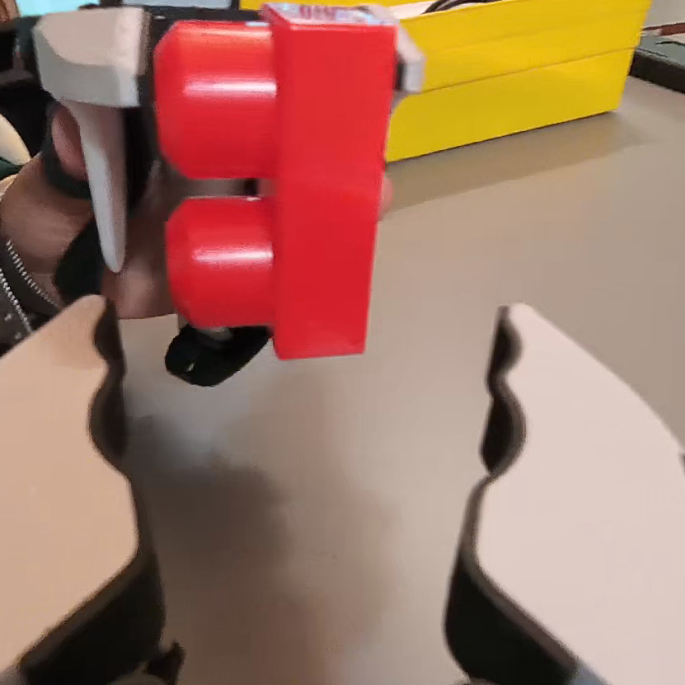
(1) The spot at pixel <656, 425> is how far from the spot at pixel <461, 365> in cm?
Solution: 20.6
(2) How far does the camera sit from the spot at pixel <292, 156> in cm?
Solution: 11.5
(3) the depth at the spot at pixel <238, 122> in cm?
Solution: 11.4
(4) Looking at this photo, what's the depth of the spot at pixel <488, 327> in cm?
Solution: 32.5
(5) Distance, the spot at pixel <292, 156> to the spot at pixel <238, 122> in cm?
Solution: 1.1
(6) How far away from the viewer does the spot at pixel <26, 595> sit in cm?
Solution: 6.8
